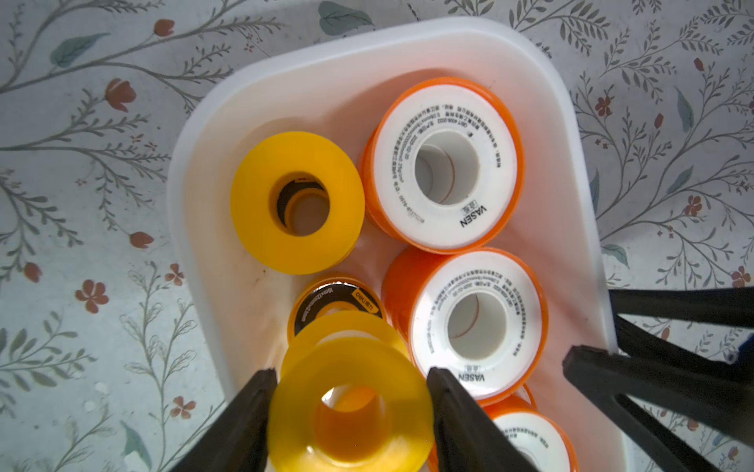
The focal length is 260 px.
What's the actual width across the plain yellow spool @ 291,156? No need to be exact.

A gripper closing on the plain yellow spool @ 291,156 needs an opening of about 5 centimetres.

